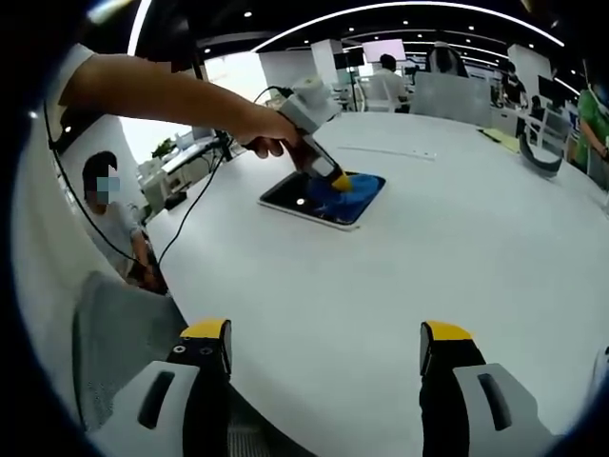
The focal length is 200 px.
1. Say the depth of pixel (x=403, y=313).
7.1 inches
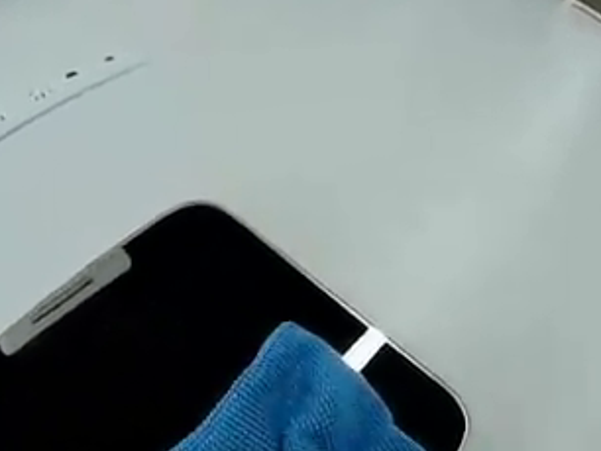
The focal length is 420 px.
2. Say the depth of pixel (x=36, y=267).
6.5 inches
